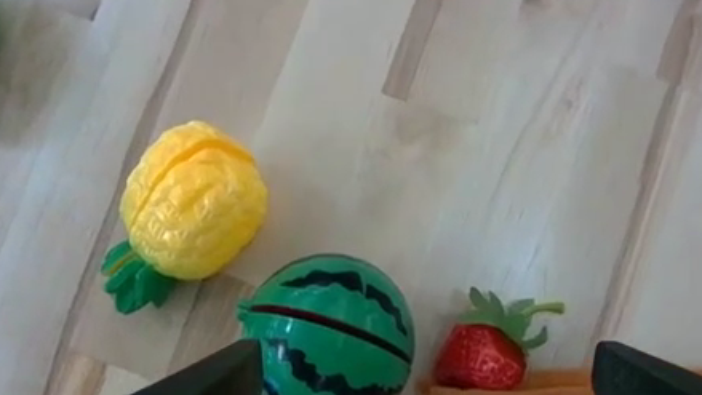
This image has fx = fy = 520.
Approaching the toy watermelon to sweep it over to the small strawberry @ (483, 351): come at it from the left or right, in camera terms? Left
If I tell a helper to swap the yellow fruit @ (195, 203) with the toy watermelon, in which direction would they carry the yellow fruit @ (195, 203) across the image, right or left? Right
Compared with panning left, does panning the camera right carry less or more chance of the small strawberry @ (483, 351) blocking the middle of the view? More
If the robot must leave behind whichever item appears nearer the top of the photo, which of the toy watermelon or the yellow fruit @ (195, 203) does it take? The toy watermelon
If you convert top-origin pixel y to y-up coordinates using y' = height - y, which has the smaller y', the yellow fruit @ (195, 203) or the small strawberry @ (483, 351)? The small strawberry
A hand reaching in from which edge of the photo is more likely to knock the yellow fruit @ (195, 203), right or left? Left
